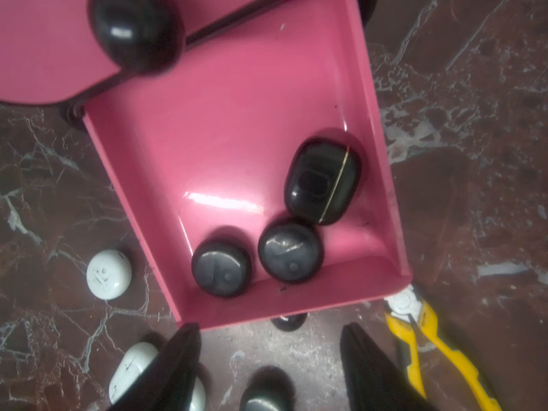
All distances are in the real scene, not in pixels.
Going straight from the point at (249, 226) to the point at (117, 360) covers 23.0 cm.
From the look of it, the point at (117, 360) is 26.0 cm from the camera.
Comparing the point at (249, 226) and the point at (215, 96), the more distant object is the point at (249, 226).
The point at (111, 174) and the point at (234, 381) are 21.0 cm apart.
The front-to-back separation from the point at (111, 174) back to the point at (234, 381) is 7.8 cm.
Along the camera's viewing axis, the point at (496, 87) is 18.9 cm out.
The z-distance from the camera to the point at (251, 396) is 21.1 cm.
